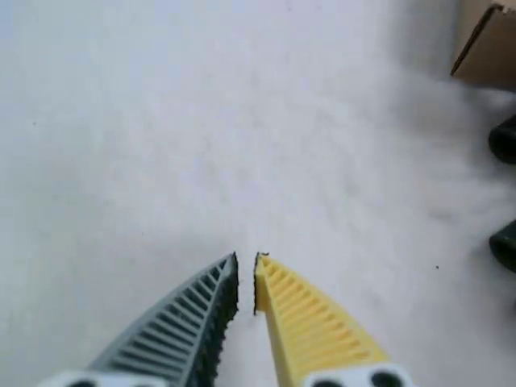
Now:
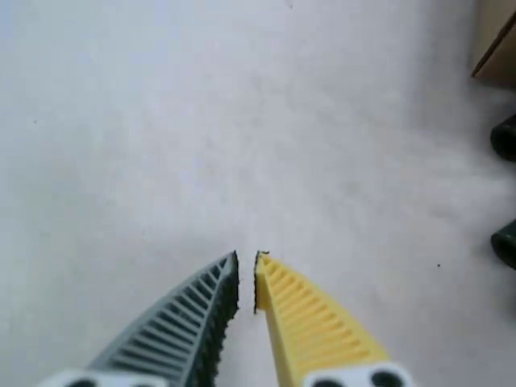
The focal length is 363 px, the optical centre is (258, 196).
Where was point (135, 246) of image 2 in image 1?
[135, 247]
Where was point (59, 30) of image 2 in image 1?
[58, 29]
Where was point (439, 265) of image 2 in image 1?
[437, 267]
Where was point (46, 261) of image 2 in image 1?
[45, 262]
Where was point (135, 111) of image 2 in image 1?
[134, 111]
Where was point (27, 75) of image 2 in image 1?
[26, 74]
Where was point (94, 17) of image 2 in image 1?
[94, 16]
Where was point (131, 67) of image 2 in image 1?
[131, 67]
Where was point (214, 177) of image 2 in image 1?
[213, 178]
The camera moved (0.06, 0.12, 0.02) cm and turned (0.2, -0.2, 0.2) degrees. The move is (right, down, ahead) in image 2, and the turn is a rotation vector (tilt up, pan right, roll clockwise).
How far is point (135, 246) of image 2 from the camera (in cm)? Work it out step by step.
Match in image 1: (135, 247)
Lens distortion: small
With the camera's turn undone = (135, 247) rotated by (-0.2, 0.2, -0.2) degrees = (137, 249)
Shift in y = 249 − 246 = 3 px, too small to triangulate
Depth ≈ 17.7 cm
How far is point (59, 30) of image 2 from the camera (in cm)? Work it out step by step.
Match in image 1: (58, 29)
Lens distortion: small
With the camera's turn undone = (58, 29) rotated by (-0.2, 0.2, -0.2) degrees = (59, 32)
Shift in y = 32 − 30 = 2 px, too small to triangulate
Depth ≈ 23.1 cm
